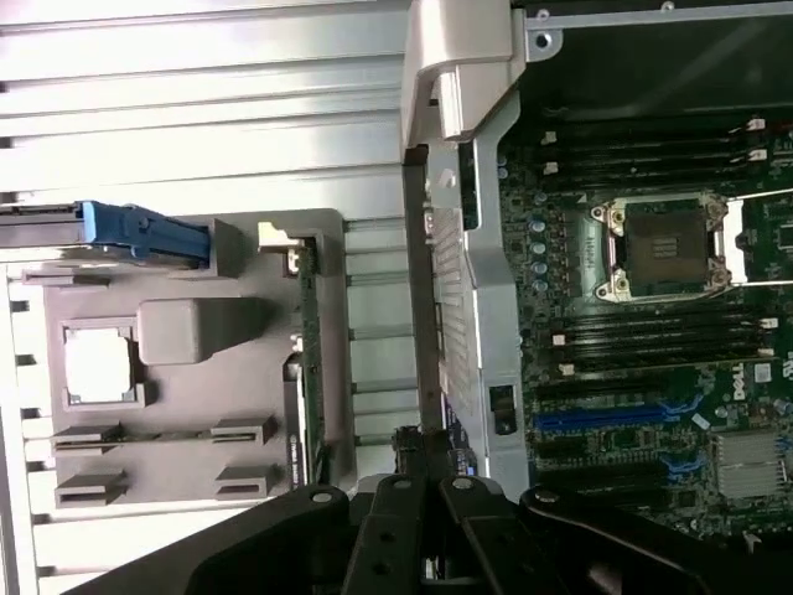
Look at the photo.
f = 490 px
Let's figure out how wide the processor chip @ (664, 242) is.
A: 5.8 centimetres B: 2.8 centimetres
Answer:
A
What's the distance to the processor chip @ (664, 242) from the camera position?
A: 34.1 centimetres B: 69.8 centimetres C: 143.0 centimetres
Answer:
A
